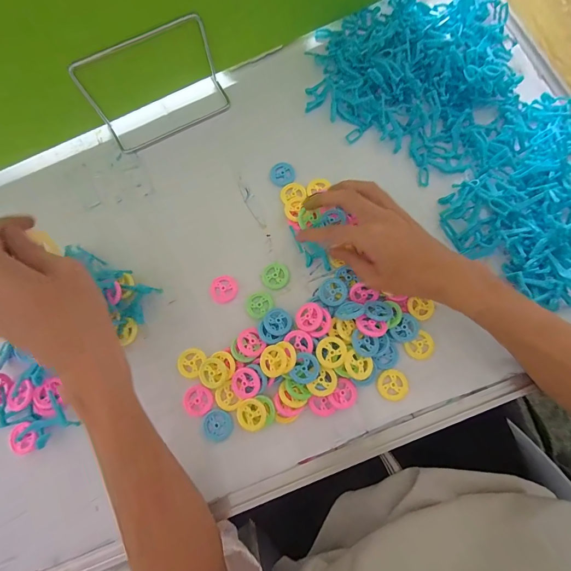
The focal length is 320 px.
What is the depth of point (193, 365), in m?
0.328
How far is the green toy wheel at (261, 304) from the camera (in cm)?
34.3
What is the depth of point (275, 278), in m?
0.350
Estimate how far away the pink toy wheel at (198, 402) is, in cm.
32.2
